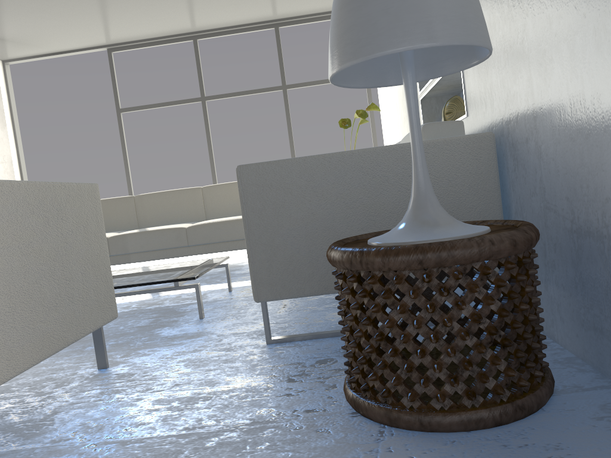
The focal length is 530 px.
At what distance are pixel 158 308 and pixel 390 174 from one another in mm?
1571

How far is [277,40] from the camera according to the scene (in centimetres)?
609

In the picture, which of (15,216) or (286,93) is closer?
(15,216)

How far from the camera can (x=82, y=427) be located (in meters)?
1.24

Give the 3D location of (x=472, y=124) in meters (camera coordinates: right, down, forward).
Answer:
(0.61, -0.38, 1.93)

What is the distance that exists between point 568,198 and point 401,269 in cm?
51

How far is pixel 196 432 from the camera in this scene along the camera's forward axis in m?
1.13

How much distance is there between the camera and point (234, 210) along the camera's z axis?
429 centimetres

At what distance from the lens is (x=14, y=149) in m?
6.26

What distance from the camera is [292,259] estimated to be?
1.66m

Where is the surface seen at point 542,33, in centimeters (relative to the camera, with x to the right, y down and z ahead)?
(56, -46, 125)

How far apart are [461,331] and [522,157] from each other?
0.71 meters

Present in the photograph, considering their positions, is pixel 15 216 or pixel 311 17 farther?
pixel 311 17

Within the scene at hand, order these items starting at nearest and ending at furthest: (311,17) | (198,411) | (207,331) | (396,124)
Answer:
(198,411) < (207,331) < (396,124) < (311,17)

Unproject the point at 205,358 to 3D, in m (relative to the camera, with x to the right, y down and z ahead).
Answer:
(-0.32, 0.41, 1.68)

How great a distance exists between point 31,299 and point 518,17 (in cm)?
141

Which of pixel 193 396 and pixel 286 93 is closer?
pixel 193 396

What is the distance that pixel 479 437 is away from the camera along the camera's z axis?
948mm

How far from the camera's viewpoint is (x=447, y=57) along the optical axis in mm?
1253

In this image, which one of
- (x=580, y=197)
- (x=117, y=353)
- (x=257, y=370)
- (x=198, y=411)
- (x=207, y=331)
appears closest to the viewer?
(x=580, y=197)

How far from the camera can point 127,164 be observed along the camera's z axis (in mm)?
6288

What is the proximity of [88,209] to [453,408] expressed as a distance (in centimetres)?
118

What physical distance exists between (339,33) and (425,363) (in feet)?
2.20
